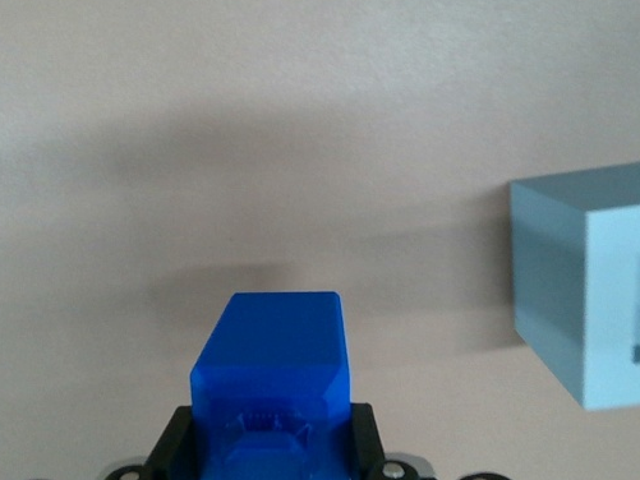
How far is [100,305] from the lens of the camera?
0.284 m

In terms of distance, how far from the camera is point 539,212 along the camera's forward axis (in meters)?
0.235

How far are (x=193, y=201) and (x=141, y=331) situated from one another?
8.7cm

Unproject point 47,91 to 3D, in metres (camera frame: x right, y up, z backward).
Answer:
(-0.141, 0.077, -0.251)

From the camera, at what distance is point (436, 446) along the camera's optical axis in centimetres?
31.3

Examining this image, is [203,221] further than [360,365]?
No

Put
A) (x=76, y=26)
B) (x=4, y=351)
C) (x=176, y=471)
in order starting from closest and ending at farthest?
(x=176, y=471)
(x=76, y=26)
(x=4, y=351)

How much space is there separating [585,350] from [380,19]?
179 mm

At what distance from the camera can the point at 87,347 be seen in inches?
11.45

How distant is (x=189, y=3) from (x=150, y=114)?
5.8 cm

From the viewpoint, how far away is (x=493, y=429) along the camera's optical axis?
31.0 cm

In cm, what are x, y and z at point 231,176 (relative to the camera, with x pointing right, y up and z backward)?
(-4.7, 3.4, -26.4)

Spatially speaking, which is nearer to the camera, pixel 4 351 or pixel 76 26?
pixel 76 26

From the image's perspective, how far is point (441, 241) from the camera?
0.276 meters

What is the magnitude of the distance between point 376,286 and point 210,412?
0.161 m

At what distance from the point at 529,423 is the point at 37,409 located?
31.0cm

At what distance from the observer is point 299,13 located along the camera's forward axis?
24.3cm

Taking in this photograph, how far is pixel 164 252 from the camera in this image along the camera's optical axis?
0.275m

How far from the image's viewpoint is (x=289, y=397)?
137 mm

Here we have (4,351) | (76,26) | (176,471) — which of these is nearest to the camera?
(176,471)

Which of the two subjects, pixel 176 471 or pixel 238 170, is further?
pixel 238 170

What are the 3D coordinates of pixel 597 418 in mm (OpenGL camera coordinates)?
(174, -112, -309)

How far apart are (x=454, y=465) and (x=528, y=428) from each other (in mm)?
53
